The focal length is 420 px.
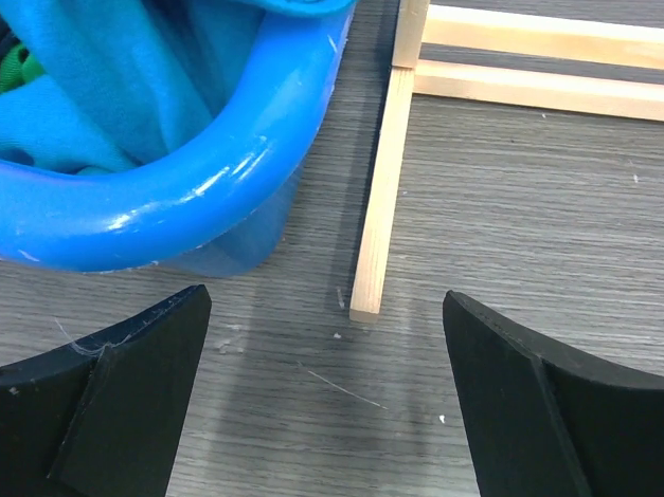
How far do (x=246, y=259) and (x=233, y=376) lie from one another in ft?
0.17

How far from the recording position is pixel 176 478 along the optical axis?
16.6cm

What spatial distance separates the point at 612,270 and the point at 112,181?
208 mm

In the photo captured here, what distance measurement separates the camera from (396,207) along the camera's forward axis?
0.21m

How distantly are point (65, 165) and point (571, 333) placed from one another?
198 millimetres

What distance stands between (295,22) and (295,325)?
0.13m

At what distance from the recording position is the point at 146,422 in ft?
0.33

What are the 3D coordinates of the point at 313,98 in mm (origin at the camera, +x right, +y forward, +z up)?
(-3, 79, 29)

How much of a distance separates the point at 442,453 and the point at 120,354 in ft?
0.44

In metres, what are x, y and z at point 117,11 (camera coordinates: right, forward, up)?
(-0.047, 0.091, 0.052)

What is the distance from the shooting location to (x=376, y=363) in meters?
0.18

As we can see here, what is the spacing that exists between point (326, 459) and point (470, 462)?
0.06 meters

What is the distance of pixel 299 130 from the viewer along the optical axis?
7.8cm

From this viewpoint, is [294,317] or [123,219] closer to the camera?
[123,219]

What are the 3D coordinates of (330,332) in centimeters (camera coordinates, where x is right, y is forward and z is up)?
(0.0, 18.6, -3.8)

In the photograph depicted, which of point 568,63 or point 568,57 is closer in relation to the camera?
point 568,57

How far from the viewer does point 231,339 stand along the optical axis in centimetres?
18.6

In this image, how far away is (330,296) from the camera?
0.19 m

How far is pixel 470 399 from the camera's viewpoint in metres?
0.12

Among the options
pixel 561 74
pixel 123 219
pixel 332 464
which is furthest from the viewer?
pixel 561 74

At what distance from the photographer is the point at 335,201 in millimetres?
209

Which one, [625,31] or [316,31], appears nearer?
[316,31]

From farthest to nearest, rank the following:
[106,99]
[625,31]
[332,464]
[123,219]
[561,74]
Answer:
1. [561,74]
2. [625,31]
3. [332,464]
4. [106,99]
5. [123,219]
